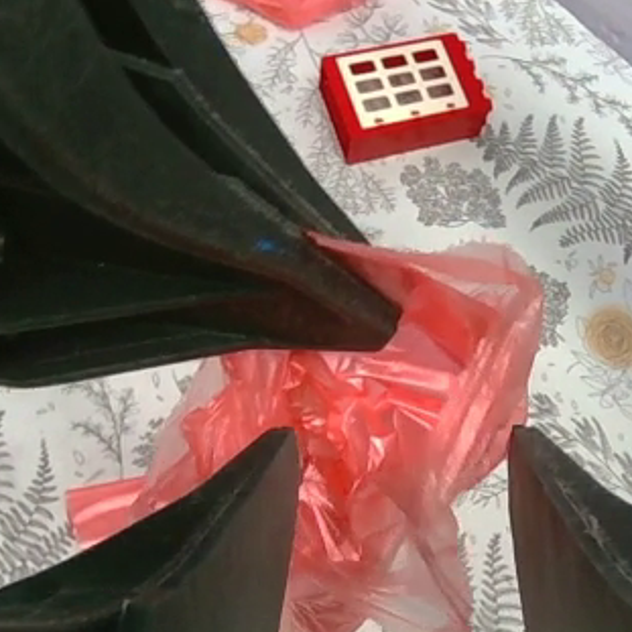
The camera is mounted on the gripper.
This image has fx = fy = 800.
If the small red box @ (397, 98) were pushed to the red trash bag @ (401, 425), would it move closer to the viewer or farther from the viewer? Closer.
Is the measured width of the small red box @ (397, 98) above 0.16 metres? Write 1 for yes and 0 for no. 0
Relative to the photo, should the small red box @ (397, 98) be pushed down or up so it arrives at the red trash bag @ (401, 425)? Down.
